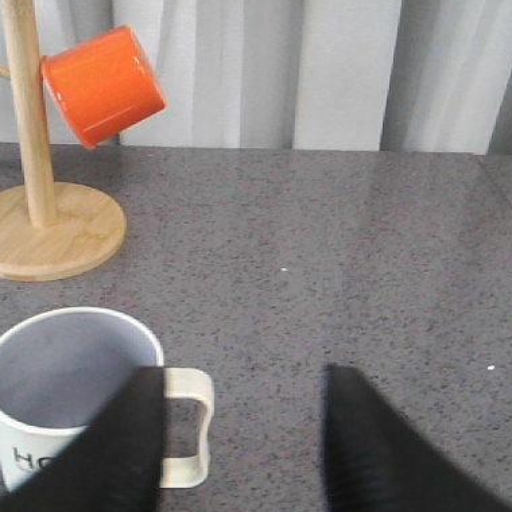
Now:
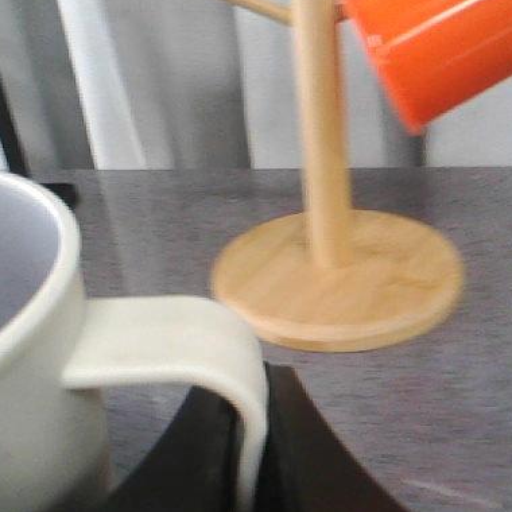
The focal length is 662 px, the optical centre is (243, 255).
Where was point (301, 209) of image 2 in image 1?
[26, 179]
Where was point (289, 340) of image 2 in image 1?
[12, 275]
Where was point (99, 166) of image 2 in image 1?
out of view
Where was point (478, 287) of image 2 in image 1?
[135, 236]
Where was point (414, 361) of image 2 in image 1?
[89, 284]
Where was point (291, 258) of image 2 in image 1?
[16, 220]
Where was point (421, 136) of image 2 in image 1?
hidden
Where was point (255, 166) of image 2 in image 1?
out of view
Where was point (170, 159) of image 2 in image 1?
out of view
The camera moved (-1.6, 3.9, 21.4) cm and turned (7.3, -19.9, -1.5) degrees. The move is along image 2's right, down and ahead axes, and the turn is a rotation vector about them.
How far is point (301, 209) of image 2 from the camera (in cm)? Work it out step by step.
Same point in image 1: (26, 179)
Lens distortion: small
With the camera's turn undone = (26, 179) rotated by (-7.3, 19.9, 1.5) degrees = (265, 264)
Shift in y = 264 − 209 = 55 px
Pixels from centre = 264 − 255 = 9 px
Depth = (focal length × move down − pixels from centre × move ahead) ÷ shift = (662 × 3.9 − 9 × 21.4) ÷ 55 = (2581.8 − 192.6) ÷ 55 = 2389.2 ÷ 55 = 43.4 cm
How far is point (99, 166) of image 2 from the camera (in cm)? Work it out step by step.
Same point in image 1: out of view, so can't triangulate
Estimated depth ≈ 56.1 cm
